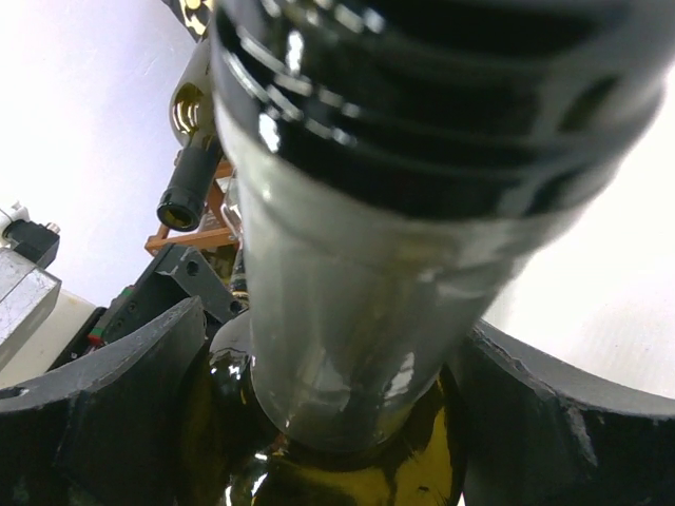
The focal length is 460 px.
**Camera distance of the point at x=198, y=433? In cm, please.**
9.6

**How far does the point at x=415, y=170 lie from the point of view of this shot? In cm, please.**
4.4

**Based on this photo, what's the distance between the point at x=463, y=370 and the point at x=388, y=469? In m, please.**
0.036

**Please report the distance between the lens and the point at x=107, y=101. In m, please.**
0.781

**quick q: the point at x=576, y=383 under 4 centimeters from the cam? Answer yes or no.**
no

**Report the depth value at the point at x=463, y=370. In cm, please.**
11.3

